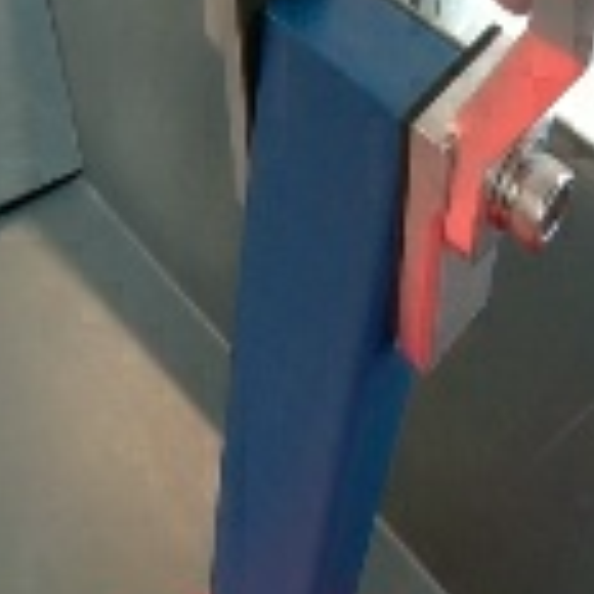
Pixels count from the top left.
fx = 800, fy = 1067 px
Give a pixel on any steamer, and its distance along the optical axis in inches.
I'd need a view that shows the steamer, and this one doesn't.
I'd like the distance from the camera to the spot at column 509, row 212. Round it. Tell me briefly.
5 inches.
What depth would a depth sensor at the camera report for the bar at pixel column 314, row 366? Round it. Tell me briefly.
Close to 6 inches.
